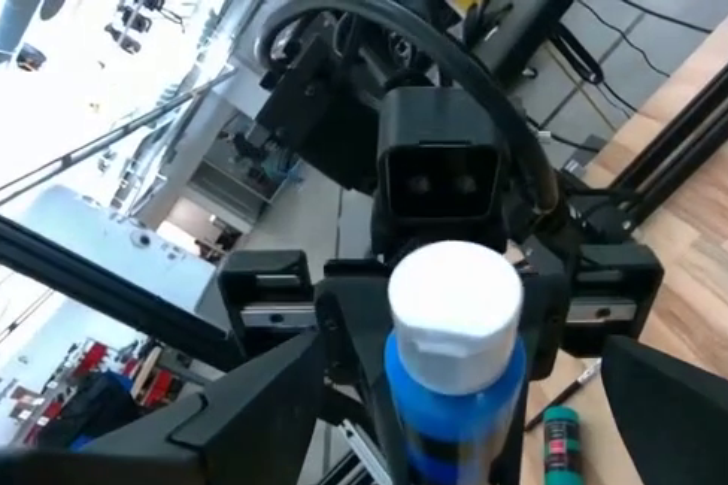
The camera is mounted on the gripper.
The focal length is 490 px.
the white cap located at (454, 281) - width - 0.024 m.
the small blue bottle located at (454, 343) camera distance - 0.089 m.
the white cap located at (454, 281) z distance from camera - 0.096 m.
